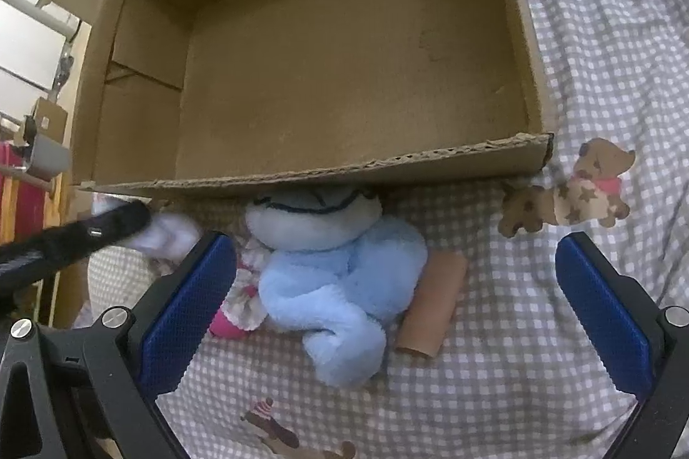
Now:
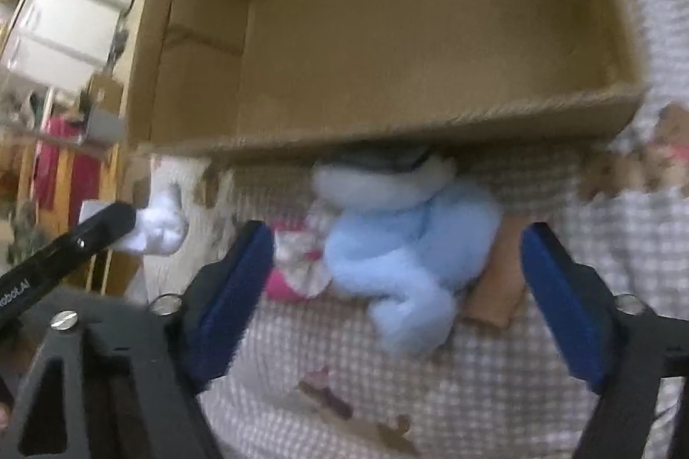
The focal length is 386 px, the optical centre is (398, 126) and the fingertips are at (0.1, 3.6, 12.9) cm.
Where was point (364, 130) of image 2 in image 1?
[290, 174]
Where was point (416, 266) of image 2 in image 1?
[346, 301]
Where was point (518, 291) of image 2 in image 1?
[445, 322]
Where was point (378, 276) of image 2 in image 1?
[311, 311]
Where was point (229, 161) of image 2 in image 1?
[169, 197]
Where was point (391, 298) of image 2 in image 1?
[323, 331]
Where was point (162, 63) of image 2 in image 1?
[105, 98]
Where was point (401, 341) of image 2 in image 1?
[334, 372]
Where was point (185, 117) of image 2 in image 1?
[126, 154]
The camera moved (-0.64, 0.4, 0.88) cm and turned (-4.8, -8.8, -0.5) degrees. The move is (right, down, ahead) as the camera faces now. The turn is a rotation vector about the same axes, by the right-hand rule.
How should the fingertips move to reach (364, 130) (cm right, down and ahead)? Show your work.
Match in image 1: (290, 174)
Lens distortion: too large to triangulate
Estimated depth: about 12.2 cm
Right of the camera = (x - centre x) * depth / focal length = (364 - 398) * 12.2 / 386 = -1.1 cm
Down from the camera = (y - centre y) * depth / focal length = (130 - 126) * 12.2 / 386 = 0.1 cm
From the fingertips = (right, down, depth) - fingertips = (-1.1, 0.1, 12.2) - (0.1, 3.6, 12.9) = (-1.2, -3.5, -0.7) cm
Between the fingers? no
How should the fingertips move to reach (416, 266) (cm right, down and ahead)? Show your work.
Match in image 1: (346, 301)
Lens distortion: too large to triangulate
Estimated depth: about 13.3 cm
Right of the camera: about 0.7 cm
Down from the camera: about 5.1 cm
From the fingertips = (right, down, depth) - fingertips = (0.7, 5.1, 13.3) - (0.1, 3.6, 12.9) = (0.6, 1.5, 0.4) cm
Between the fingers? maybe
